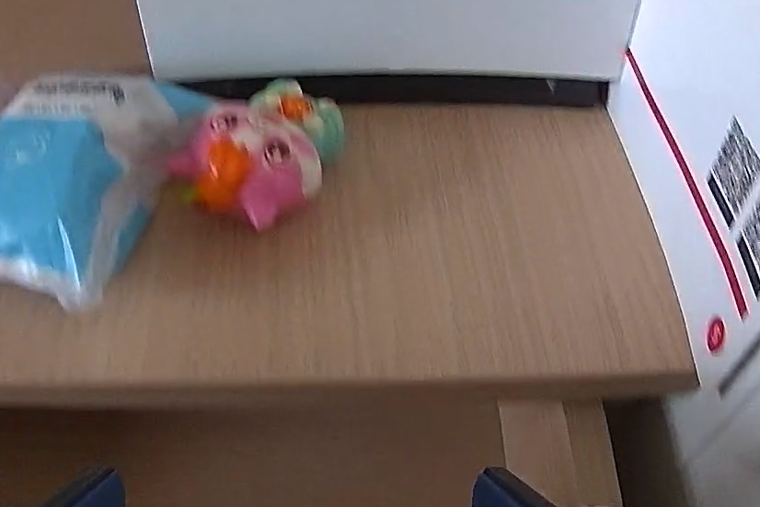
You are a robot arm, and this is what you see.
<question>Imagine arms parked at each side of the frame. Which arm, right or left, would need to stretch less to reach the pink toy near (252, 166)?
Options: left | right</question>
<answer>left</answer>
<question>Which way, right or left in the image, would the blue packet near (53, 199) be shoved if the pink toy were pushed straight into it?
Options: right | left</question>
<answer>left</answer>
